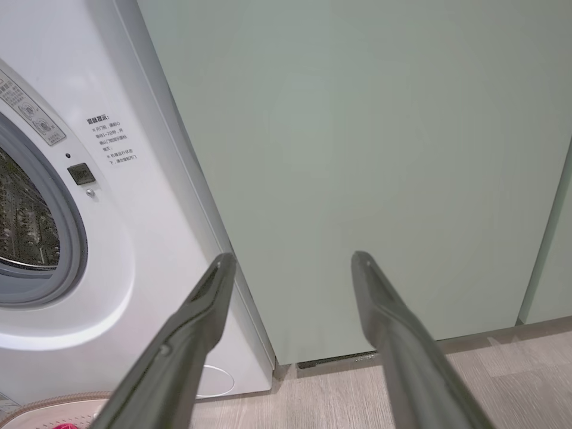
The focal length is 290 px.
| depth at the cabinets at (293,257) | 395 millimeters. |
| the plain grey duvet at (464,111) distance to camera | Not in view. |
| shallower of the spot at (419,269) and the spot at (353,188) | The spot at (353,188). |
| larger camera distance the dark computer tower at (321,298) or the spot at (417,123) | Can't see any dark computer tower. |
